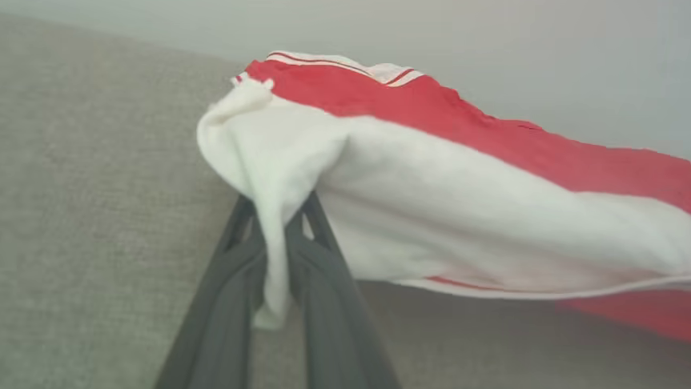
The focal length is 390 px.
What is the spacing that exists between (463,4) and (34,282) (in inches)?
19.62

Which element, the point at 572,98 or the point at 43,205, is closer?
the point at 43,205

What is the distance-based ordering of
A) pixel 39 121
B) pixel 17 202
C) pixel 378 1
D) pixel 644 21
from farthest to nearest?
pixel 644 21
pixel 378 1
pixel 39 121
pixel 17 202

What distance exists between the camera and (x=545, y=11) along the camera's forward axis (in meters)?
0.492

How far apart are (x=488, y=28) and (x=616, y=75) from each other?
0.708 ft

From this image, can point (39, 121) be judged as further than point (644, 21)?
No

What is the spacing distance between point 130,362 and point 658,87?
732 millimetres

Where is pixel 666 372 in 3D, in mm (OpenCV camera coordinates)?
(168, 93, 227)

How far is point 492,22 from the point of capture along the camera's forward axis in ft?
1.618

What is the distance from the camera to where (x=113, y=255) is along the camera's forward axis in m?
0.161

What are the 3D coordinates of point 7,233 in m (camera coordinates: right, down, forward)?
(-0.143, 0.017, 0.150)

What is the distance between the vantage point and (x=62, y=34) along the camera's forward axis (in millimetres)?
270

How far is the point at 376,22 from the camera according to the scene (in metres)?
0.475

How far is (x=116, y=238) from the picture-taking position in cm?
16.6

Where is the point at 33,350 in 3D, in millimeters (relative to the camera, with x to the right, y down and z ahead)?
(-109, 55, 128)

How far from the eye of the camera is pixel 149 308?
15.2 cm

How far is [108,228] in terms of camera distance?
16.8 centimetres

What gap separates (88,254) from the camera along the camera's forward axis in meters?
0.157

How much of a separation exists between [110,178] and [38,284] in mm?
63

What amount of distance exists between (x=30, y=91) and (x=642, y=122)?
778mm

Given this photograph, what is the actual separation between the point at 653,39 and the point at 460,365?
0.574 metres

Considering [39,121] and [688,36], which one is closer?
[39,121]

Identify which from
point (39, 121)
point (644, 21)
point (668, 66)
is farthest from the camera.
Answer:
point (668, 66)
